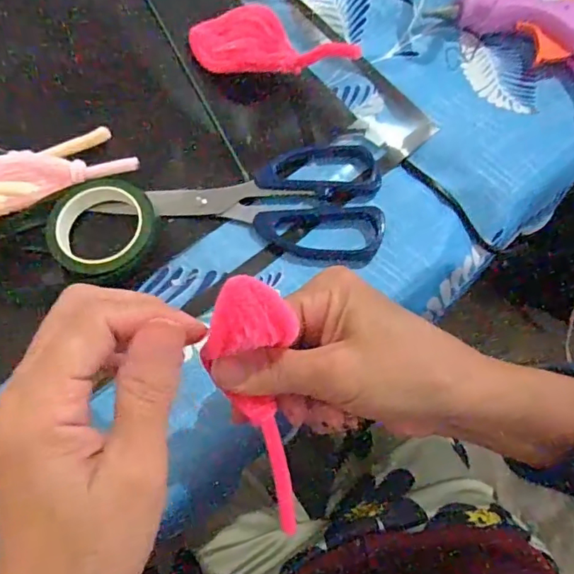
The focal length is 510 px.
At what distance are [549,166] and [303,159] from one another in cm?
16.0

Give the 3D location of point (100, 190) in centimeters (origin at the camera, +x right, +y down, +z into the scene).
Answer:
(-10.5, -5.5, 29.3)

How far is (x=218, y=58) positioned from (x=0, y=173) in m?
0.144

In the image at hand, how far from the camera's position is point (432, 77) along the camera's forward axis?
0.347 metres

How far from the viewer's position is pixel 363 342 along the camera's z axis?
0.199 meters

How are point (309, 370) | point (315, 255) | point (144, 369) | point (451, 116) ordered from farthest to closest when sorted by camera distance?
point (451, 116) > point (315, 255) > point (309, 370) > point (144, 369)

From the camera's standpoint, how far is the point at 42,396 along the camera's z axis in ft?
0.502

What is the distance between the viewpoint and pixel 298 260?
0.296 meters

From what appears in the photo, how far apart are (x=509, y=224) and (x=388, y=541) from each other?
29.3 cm

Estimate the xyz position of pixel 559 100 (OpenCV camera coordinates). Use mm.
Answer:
(182, -125, 340)

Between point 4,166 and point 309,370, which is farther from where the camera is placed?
point 4,166

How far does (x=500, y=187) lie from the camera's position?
1.030 feet

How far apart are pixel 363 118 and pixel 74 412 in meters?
0.251

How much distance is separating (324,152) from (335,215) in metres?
0.045

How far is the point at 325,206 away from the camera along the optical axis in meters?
0.307

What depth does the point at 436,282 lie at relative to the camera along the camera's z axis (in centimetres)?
31.0

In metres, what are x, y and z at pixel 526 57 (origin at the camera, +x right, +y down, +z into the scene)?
(0.165, -0.157, 0.352)

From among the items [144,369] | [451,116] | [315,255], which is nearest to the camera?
[144,369]

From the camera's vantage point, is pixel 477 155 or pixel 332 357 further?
pixel 477 155

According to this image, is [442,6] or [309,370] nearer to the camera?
[309,370]

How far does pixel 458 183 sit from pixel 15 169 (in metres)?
0.262

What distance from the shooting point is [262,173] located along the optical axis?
1.022ft

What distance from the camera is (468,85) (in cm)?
34.7
